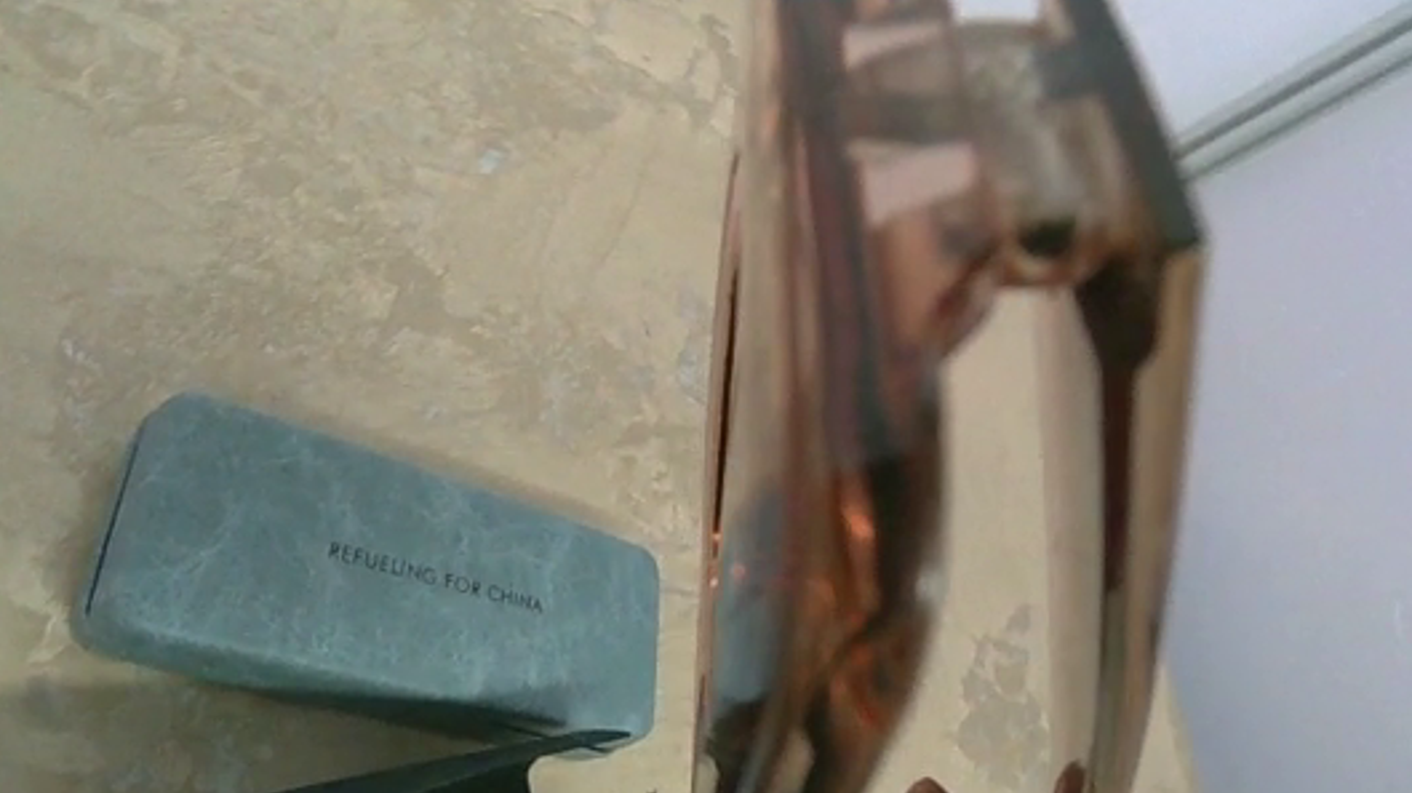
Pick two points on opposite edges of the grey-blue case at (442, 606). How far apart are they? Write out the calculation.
Real size ≈ 15.9 cm
Edges: (111, 512), (652, 667)
Size in pixels = sqrt((652 - 111)^2 + (667 - 512)^2) = 563 px
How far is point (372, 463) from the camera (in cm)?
29.1
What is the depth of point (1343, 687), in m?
0.654
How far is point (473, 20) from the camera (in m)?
0.429
